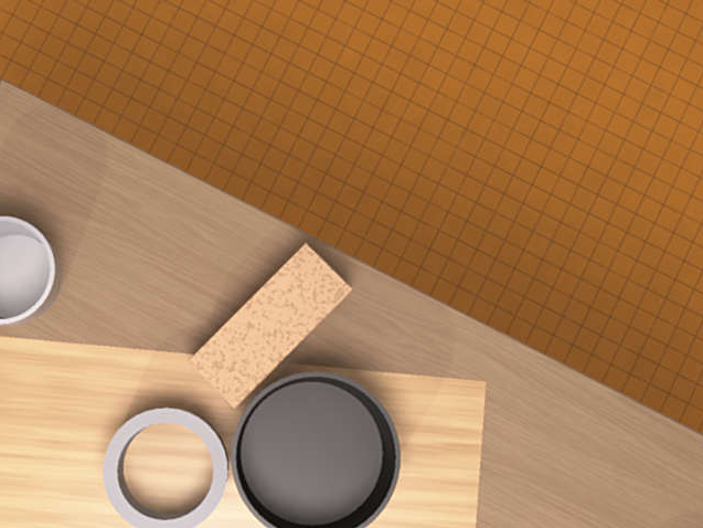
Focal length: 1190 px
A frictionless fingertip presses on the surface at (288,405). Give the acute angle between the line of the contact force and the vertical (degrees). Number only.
0
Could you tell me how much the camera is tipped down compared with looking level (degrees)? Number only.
82
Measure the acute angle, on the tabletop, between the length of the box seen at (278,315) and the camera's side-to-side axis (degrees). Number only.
46
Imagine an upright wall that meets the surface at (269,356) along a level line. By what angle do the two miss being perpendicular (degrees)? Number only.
0
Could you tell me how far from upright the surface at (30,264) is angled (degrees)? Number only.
90
